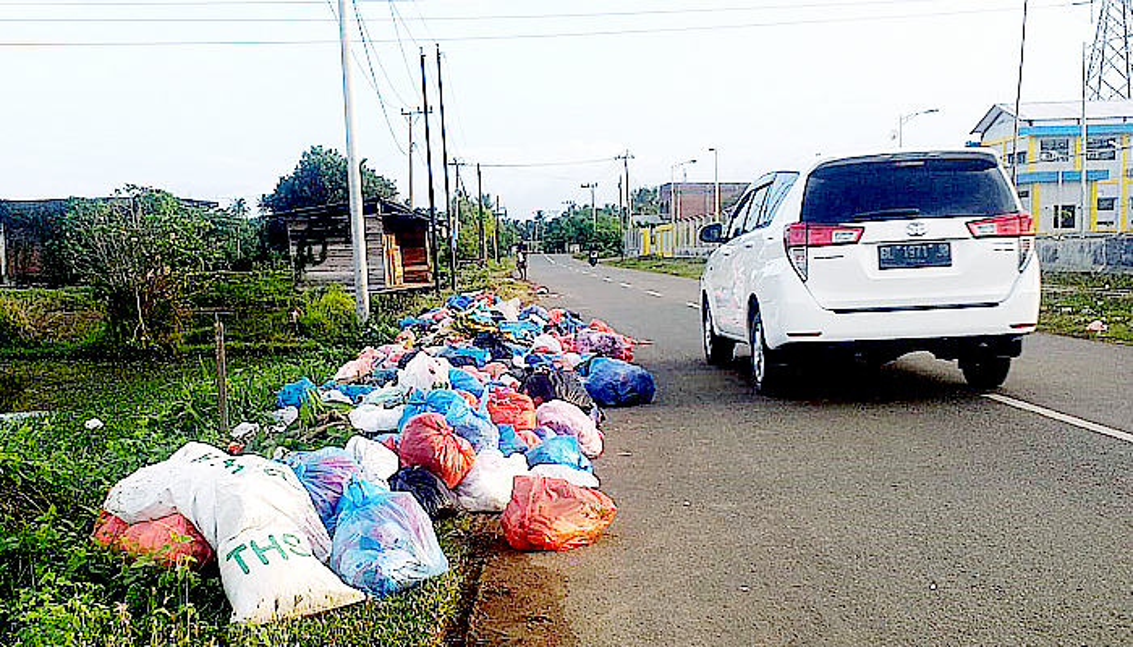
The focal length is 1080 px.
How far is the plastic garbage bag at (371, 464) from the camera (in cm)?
587.1
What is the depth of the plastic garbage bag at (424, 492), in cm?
587.1
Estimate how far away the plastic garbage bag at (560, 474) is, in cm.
631.2
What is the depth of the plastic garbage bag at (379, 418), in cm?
725.4
